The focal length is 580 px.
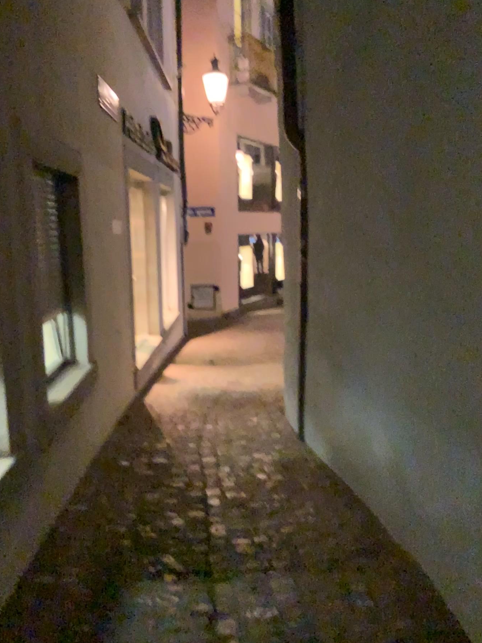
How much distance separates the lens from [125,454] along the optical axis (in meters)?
3.96

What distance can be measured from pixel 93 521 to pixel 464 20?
270 centimetres

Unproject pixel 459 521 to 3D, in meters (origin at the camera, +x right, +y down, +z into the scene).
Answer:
(0.76, 0.69, 2.01)

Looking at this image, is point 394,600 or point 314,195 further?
point 314,195

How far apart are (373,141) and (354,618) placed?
1993mm

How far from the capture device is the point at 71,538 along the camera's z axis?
2.74 m

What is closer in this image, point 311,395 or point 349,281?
point 349,281

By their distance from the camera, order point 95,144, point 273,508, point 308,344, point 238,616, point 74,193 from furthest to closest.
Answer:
point 308,344
point 95,144
point 74,193
point 273,508
point 238,616

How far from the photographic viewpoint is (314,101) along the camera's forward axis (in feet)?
10.9

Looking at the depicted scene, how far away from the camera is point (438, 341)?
2.17 metres

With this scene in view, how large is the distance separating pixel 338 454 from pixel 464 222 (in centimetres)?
192

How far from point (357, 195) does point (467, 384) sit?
4.26 feet

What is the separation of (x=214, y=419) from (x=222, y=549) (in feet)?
7.49

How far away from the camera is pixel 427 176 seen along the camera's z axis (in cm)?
217

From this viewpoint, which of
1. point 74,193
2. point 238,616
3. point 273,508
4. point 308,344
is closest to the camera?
point 238,616

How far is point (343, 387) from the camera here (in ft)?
10.9

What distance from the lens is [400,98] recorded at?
2.34 meters

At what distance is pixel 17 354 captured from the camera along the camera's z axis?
2218mm

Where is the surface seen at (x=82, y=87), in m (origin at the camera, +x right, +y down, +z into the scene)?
(-0.96, -1.41, 3.45)

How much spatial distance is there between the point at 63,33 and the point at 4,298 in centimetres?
172

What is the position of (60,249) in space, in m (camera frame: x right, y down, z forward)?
(-1.01, -0.40, 3.23)

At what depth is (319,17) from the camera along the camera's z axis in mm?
3136

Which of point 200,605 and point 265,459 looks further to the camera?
point 265,459
